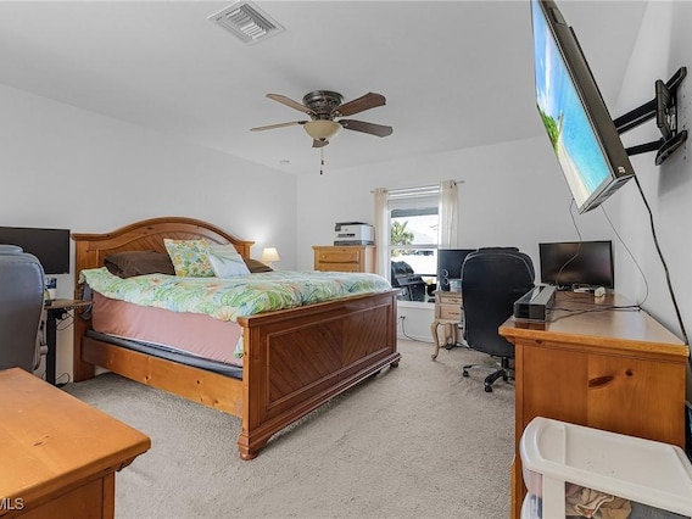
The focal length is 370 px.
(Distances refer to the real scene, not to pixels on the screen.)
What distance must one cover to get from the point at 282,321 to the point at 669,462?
1735 millimetres

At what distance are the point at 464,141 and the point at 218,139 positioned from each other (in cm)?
279

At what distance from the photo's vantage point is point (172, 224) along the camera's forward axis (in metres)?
3.94

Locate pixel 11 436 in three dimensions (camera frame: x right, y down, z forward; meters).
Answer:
(-0.66, 0.35, 0.70)

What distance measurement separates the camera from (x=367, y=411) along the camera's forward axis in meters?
2.65

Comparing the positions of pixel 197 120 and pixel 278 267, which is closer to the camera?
pixel 197 120

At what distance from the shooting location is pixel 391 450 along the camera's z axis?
6.97 ft

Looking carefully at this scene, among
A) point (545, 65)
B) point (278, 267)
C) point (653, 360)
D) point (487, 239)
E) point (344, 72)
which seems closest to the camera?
point (653, 360)

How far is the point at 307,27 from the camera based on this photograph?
208cm

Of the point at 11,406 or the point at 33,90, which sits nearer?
the point at 11,406

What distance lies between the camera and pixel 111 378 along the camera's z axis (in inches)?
128

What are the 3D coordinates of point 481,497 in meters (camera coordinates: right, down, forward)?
(0.62, 1.10, 1.73)

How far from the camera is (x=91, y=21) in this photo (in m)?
1.98

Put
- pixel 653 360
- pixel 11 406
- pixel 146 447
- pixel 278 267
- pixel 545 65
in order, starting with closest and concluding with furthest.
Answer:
pixel 146 447
pixel 11 406
pixel 653 360
pixel 545 65
pixel 278 267

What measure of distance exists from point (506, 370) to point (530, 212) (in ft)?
6.12

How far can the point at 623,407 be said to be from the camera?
1.15 metres

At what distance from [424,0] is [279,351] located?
6.78 ft

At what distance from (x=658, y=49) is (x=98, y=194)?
4.07 meters

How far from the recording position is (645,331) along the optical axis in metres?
1.25

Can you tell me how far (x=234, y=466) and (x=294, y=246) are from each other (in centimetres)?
420

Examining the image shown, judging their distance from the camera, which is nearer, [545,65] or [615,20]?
[545,65]

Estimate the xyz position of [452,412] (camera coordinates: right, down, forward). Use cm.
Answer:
(75, 109, 266)

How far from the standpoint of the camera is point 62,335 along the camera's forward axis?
3.11m
